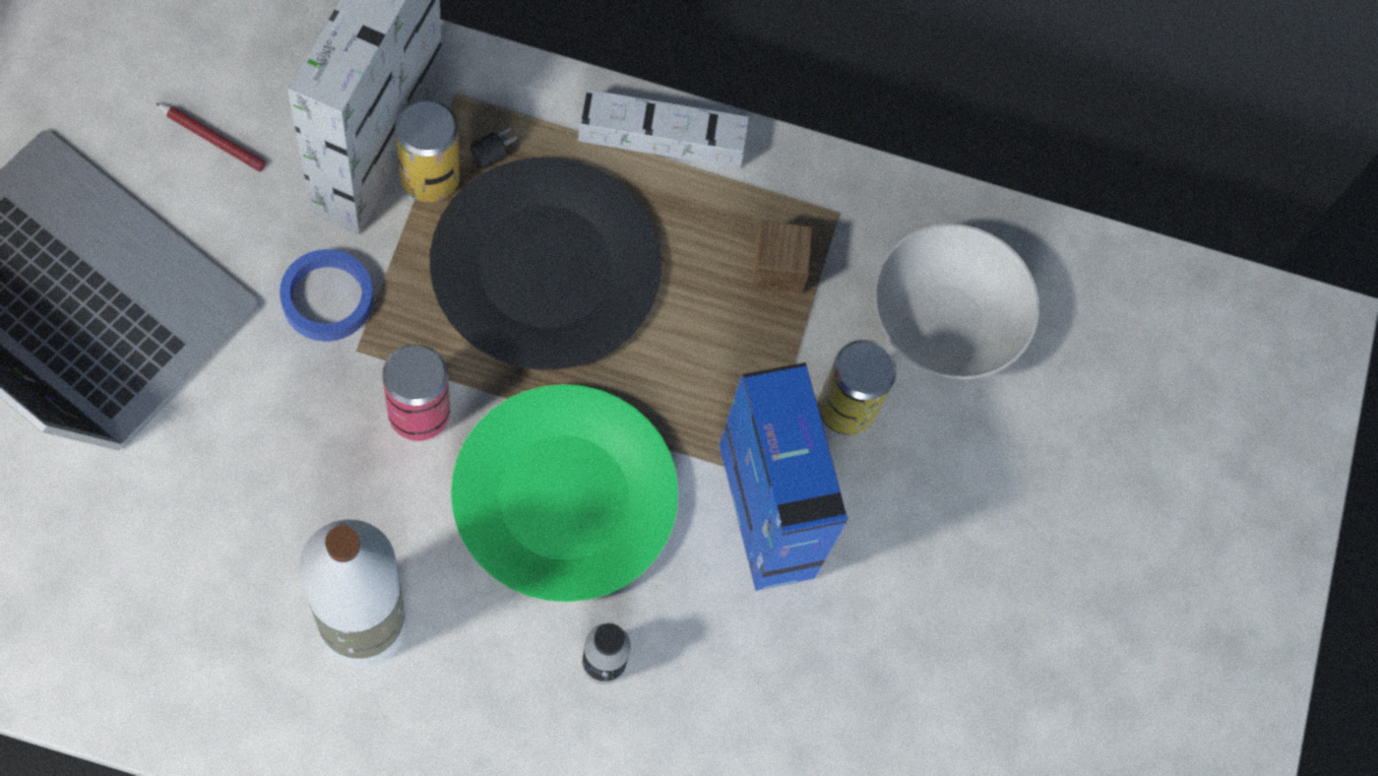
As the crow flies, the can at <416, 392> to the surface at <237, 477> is 0.8 ft.
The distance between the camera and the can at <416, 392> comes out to 6.8 ft.
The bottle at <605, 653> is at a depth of 6.6 ft.
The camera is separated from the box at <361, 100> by 6.7 ft.
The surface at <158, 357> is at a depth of 7.1 ft.
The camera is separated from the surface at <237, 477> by 7.1 ft.
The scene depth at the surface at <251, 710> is 6.8 ft.
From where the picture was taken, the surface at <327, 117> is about 6.6 ft away.
